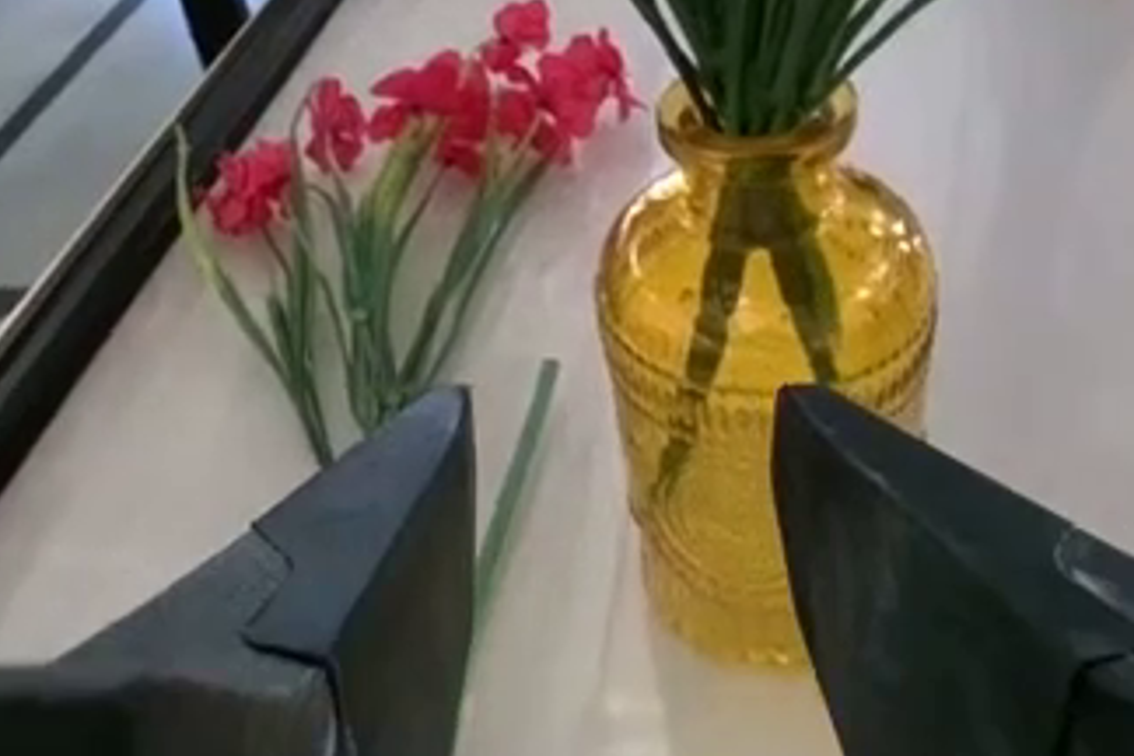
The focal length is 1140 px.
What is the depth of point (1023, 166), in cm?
37.6
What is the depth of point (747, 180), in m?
0.182
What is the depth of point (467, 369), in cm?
34.2
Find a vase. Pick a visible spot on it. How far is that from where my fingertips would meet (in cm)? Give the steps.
Where the fingertips would meet: pixel (623, 444), depth ≈ 11.0 cm
Vase: pixel (768, 267), depth ≈ 19.0 cm
Forward = object depth − fingertip depth = 19.0 − 11.0 = 8.0 cm
Right of the fingertips ≈ 3.2 cm
Down from the fingertips ≈ -1.5 cm
Distance = √(forward² + right² + down²) = √(8.0² + 3.2² + (-1.5)²) = 8.7 cm
